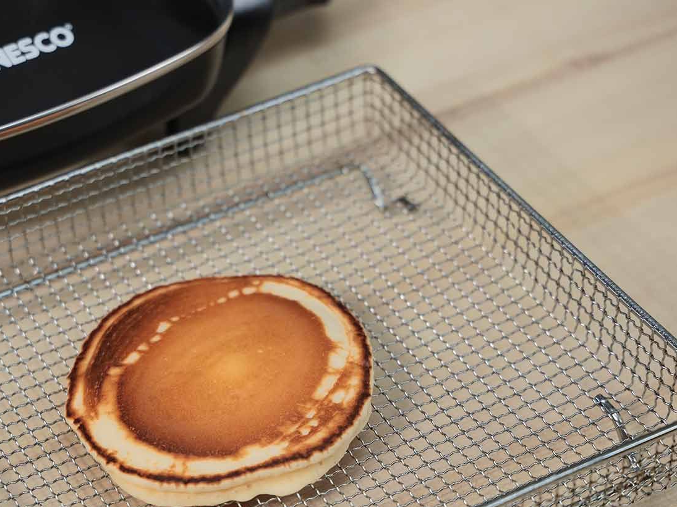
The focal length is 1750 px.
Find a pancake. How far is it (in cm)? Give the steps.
Location: (222, 389)
Endpoints: (66, 415), (370, 365)
Apparent span = √((370 − 66)² + (415 − 365)²) = 308 px
Real span ≈ 10.7 cm
Depth = focal length × real span ÷ apparent span = 1750 × 10.7 ÷ 308 = 60.8 cm
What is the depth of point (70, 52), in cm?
65.0
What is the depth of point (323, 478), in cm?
60.0
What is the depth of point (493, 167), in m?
0.741
